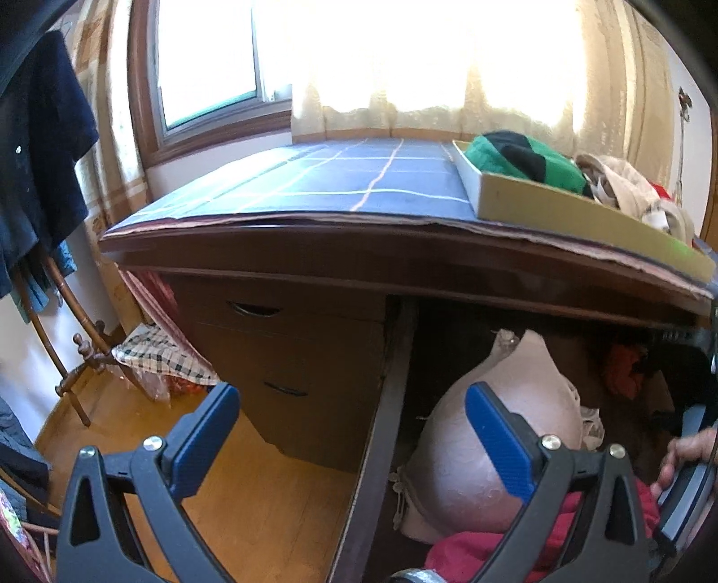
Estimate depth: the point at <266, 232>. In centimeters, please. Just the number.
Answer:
17.8
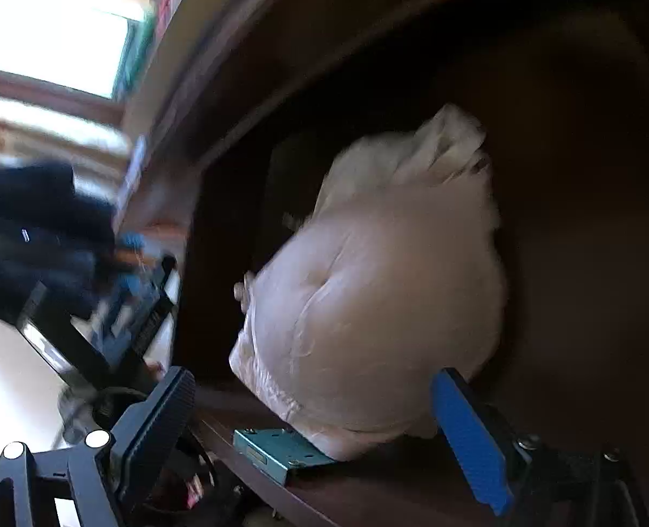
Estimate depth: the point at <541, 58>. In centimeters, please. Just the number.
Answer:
14.5
